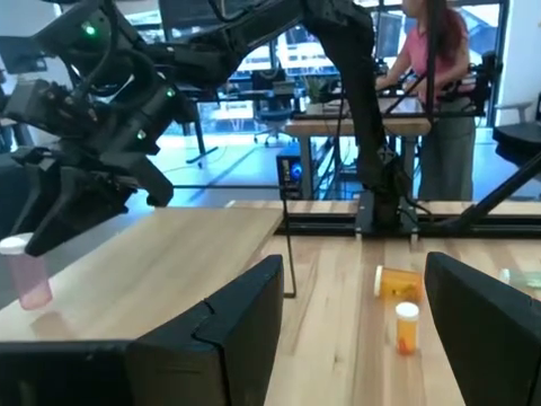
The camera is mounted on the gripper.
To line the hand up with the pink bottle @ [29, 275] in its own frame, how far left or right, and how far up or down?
Move 25.6 cm left and 10.3 cm down.
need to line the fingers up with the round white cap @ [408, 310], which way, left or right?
I'm going with right.
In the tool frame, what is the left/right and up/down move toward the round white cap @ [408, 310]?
You'd move 9.3 cm right and 20.8 cm down.
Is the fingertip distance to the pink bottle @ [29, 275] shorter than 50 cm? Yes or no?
yes
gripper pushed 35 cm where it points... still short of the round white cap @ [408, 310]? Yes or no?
no
